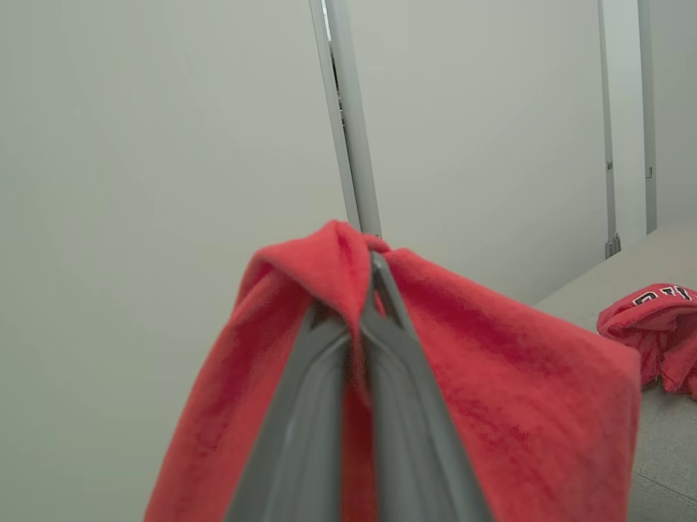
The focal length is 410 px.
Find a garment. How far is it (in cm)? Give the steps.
Pixel: (666, 320)
Opposite edges: (654, 378), (685, 288)
Size in pixels = sqrt((685 - 654)^2 + (378 - 288)^2) = 95 px
Physical size: about 10.5 cm
Distance = focal length * physical size / size in pixels = 410 * 10.5 / 95 = 45.3 cm
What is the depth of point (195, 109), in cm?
59.5
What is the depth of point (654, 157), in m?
1.365
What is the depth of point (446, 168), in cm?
93.6
